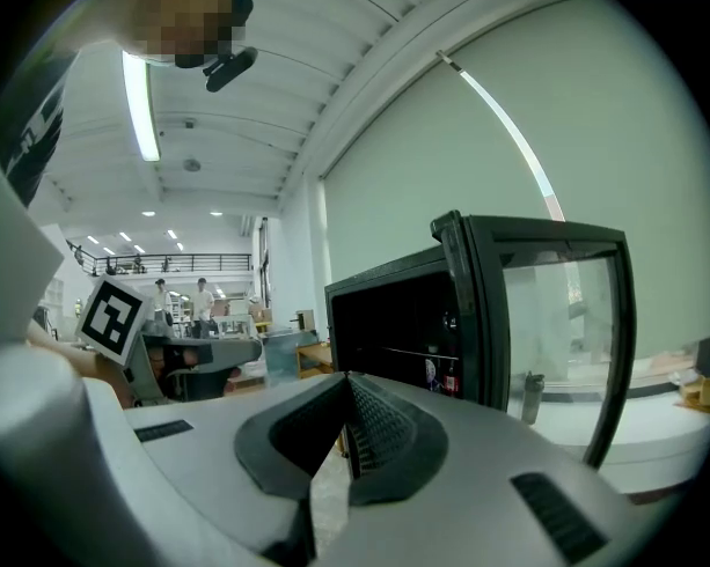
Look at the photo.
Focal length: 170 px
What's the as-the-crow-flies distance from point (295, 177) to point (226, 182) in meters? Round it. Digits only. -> 1.1
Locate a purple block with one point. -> not visible
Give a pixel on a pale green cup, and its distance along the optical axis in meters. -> not visible
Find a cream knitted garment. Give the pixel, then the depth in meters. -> not in the image
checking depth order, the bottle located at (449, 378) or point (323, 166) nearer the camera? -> bottle located at (449, 378)
